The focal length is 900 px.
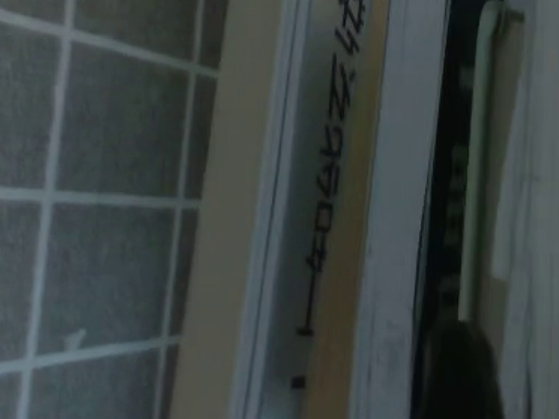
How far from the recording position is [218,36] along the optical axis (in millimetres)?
270

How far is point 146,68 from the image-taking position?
0.801 feet

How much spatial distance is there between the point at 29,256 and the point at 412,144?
0.093 m

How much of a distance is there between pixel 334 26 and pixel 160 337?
100mm

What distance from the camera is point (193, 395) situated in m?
0.262

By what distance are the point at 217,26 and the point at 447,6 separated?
0.279 feet

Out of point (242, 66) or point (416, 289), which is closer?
point (416, 289)

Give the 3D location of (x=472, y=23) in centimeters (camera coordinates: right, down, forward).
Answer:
(4.7, -4.5, 21.4)

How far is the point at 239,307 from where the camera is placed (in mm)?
256

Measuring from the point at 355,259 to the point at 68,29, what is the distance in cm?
9.5

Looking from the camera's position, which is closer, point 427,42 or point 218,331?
point 427,42

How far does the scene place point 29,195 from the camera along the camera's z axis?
0.216 meters

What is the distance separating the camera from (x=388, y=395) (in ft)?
0.693

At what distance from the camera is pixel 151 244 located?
0.252 meters

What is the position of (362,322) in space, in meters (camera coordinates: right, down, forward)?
(0.020, 0.027, 0.217)

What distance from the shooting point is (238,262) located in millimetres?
258

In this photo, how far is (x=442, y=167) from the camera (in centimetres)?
21.0

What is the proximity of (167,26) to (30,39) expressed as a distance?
0.155ft

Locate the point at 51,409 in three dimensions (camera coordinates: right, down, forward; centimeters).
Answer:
(-5.5, 4.8, 22.7)

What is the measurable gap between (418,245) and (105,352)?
0.088 meters
